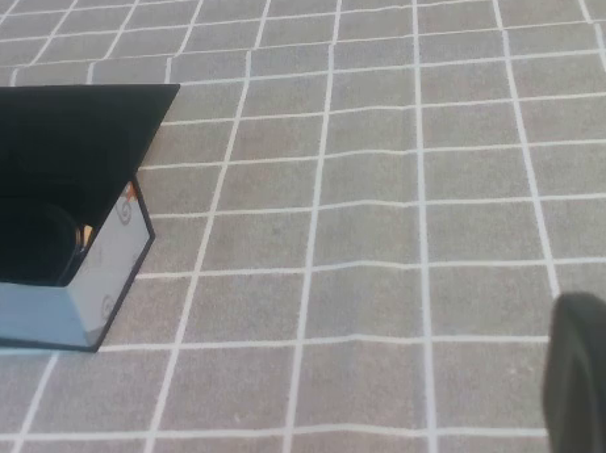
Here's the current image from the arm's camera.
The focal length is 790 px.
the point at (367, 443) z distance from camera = 27.1cm.
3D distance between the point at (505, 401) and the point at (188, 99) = 26.0cm.
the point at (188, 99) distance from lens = 45.4cm.
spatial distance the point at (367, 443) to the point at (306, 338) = 5.2cm.
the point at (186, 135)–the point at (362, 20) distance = 15.0cm.
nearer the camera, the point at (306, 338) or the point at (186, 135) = The point at (306, 338).
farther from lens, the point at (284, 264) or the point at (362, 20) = The point at (362, 20).
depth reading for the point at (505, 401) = 27.7cm.
